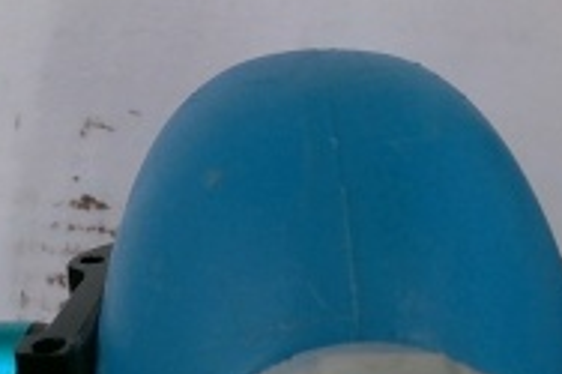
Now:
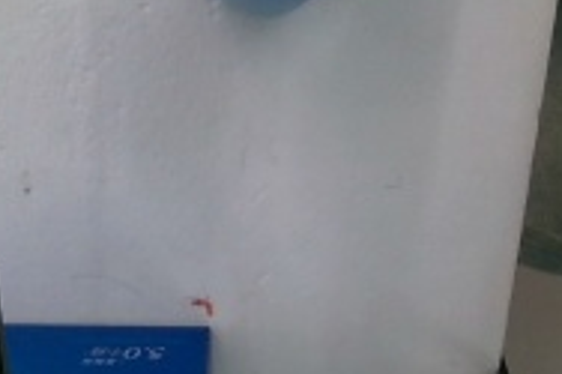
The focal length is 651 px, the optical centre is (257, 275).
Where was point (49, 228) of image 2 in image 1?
out of view
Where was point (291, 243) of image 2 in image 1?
out of view
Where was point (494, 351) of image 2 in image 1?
out of view
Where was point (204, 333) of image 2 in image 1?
out of view
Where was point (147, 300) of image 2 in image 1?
out of view
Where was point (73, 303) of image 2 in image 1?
out of view
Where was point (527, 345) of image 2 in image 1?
out of view
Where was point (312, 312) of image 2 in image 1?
out of view
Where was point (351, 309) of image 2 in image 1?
out of view
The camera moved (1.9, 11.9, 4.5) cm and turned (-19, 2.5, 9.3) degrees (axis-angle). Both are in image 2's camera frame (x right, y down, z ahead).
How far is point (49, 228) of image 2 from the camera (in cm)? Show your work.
In image 1: out of view, so can't triangulate
Estimated depth ≈ 28.4 cm
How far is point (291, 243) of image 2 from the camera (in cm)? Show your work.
In image 1: out of view, so can't triangulate
Estimated depth ≈ 29.0 cm
